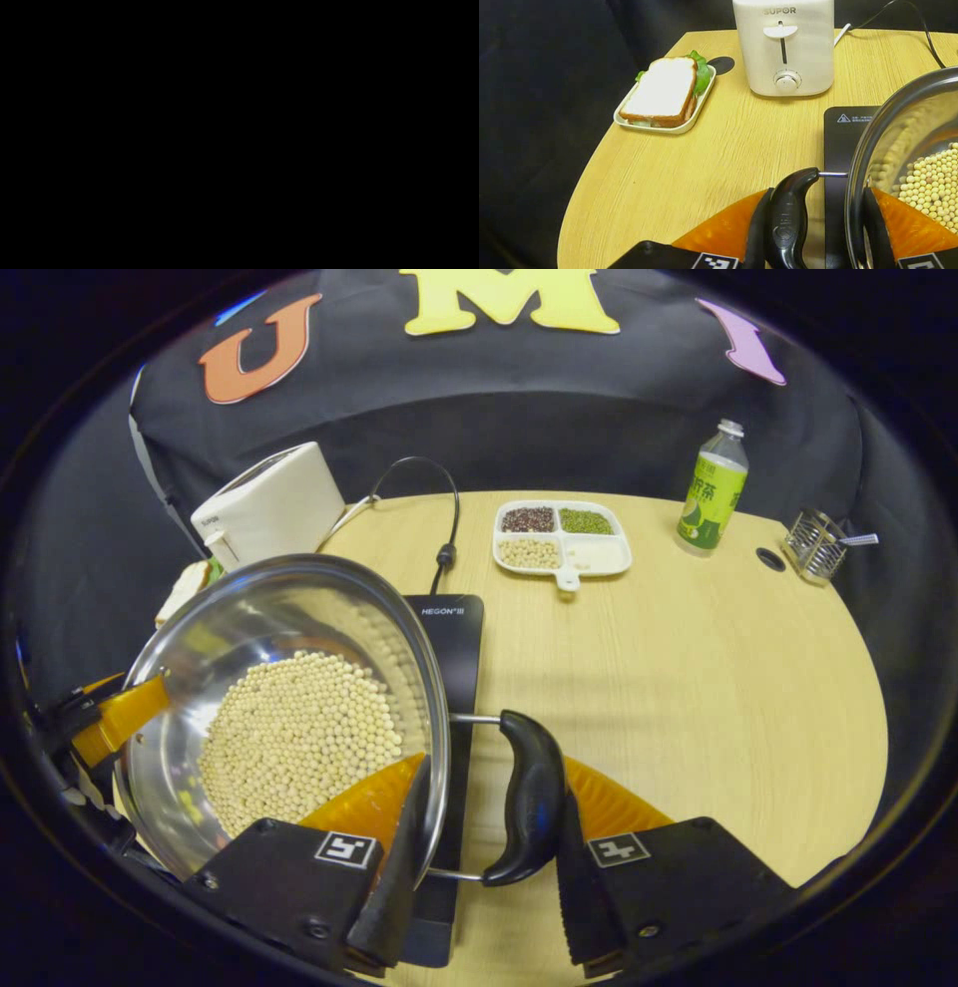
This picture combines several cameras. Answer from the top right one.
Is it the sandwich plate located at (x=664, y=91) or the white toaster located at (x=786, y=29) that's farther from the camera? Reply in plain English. The sandwich plate sits farther back.
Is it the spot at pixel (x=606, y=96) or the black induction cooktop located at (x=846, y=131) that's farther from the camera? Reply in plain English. The spot at pixel (x=606, y=96) sits farther back.
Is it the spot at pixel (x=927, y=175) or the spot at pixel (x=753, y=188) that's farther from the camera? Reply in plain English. The spot at pixel (x=753, y=188) sits farther back.
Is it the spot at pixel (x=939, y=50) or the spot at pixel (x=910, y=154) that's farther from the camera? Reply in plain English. The spot at pixel (x=939, y=50) sits farther back.
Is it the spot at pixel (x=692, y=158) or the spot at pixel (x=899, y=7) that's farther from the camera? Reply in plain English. The spot at pixel (x=899, y=7) sits farther back.
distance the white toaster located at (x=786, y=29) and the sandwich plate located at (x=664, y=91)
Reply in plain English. roughly 0.184 m
